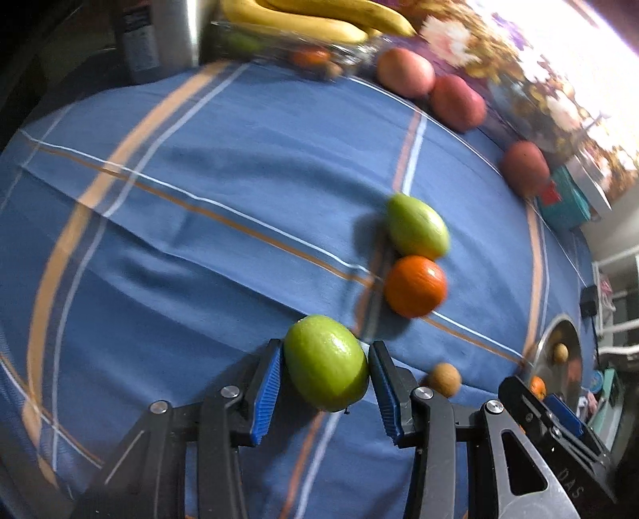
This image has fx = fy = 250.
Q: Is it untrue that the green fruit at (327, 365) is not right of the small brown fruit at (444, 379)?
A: No.
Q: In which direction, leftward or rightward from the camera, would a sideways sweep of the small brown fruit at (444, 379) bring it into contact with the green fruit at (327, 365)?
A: Leftward.
